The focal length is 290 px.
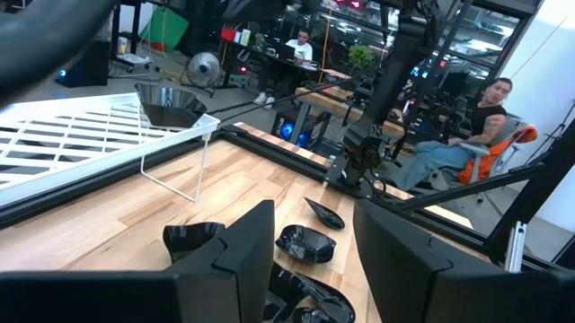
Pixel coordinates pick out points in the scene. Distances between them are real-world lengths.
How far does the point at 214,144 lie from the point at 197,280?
2.479ft

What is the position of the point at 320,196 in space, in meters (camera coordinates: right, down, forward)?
(0.073, 0.074, 0.686)

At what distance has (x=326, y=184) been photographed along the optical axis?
2.421ft

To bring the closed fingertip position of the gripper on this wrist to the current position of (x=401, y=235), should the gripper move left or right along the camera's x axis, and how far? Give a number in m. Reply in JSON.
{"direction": "right", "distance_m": 0.019}

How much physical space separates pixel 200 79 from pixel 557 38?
4.338 meters

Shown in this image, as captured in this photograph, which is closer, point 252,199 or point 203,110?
point 203,110

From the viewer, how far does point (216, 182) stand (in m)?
0.601

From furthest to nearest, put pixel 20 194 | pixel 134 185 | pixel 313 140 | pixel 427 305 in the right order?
pixel 313 140
pixel 134 185
pixel 20 194
pixel 427 305

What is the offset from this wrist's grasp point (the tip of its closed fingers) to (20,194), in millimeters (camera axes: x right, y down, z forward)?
(-219, 4, 113)

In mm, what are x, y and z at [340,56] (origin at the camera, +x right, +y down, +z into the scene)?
(677, -1425, 3808)

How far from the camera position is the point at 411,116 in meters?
2.281

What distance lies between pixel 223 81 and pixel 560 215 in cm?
473.8

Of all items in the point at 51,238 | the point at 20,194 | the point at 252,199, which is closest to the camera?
the point at 20,194

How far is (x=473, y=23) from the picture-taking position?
337.6 centimetres

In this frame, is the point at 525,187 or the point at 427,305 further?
the point at 525,187

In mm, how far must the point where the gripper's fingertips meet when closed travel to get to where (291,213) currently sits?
482

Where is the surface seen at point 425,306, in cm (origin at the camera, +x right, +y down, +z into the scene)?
(2.9, 3.0, 6.1)

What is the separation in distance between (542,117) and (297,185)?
3882 mm

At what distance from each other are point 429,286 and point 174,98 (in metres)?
0.418

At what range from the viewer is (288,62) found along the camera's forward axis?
150.10 inches

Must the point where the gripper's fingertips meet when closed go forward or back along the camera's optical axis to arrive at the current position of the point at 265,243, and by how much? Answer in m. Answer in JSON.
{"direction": "back", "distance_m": 0.024}

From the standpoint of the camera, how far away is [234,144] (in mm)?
808

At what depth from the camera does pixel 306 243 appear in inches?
18.33

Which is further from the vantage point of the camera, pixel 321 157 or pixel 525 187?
pixel 321 157

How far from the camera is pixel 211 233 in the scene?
0.404 meters

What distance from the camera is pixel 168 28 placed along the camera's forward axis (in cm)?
482.5

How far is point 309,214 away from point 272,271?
0.692 ft
